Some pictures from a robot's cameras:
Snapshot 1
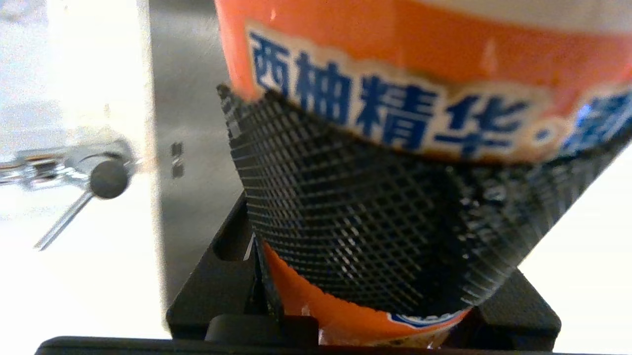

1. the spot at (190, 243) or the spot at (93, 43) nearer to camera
the spot at (93, 43)
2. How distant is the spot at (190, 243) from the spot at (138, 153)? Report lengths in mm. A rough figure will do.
157 mm
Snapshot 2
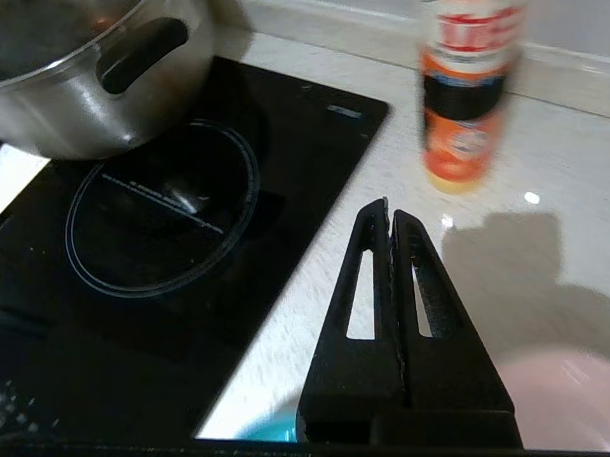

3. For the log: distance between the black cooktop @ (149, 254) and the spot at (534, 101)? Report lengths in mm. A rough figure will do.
355 mm
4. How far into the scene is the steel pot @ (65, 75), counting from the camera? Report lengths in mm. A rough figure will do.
328 mm
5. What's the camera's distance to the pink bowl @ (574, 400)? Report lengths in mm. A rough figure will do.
233 mm
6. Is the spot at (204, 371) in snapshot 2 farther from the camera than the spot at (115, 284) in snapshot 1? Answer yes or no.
no
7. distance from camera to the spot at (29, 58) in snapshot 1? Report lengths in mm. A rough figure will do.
371 mm
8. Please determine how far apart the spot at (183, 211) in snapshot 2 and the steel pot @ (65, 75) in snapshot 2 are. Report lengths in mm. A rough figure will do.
133 mm
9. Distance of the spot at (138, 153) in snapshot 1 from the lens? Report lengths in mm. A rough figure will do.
426 mm
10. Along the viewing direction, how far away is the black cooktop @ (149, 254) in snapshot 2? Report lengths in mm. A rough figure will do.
368 mm
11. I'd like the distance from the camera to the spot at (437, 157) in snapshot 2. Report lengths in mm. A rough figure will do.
284 mm
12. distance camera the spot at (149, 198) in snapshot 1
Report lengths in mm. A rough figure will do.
443 mm
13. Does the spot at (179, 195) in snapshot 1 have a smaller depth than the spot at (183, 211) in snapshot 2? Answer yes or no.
no
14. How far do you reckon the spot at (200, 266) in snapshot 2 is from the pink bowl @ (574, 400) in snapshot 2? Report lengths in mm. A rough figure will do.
284 mm
